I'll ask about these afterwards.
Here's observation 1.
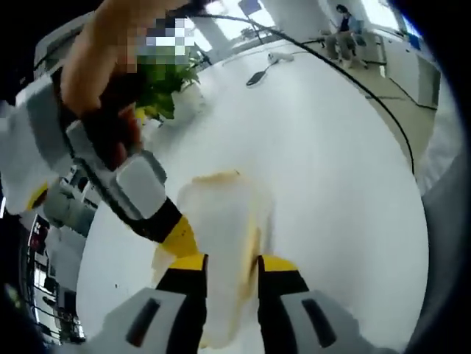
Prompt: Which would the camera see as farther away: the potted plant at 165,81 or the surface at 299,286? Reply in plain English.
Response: For the potted plant at 165,81 versus the surface at 299,286, the deeper object is the potted plant at 165,81.

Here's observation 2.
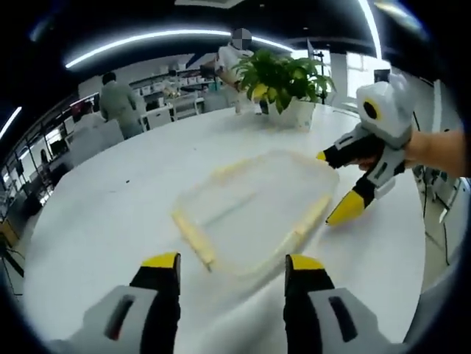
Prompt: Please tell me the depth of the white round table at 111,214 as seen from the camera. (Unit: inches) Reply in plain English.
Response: The distance from the camera to the white round table at 111,214 is 9.2 in.

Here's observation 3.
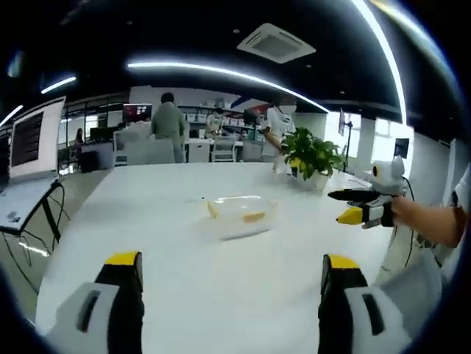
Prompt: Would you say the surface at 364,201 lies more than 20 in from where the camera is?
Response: no

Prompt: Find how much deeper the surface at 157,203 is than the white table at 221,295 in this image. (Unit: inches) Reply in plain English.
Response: The range offset of the surface at 157,203 beyond the white table at 221,295 is 11.1 in.

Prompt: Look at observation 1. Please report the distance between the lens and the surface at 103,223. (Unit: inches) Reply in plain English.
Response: In camera coordinates, the surface at 103,223 has a depth of 19.4 in.

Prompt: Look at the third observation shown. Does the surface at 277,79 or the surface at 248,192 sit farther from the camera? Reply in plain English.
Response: Between the surface at 277,79 and the surface at 248,192, the more distant from the lens is the surface at 277,79.

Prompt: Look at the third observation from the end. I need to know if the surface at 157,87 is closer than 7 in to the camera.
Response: no

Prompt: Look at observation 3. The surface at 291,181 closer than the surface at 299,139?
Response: no

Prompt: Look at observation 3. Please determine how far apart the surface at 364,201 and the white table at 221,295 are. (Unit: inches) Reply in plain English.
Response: The distance of the surface at 364,201 from the white table at 221,295 is about 13.8 in.

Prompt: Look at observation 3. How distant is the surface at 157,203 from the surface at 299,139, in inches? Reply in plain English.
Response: Measured in 3D, the distance from the surface at 299,139 to the surface at 157,203 is 28.1 in.

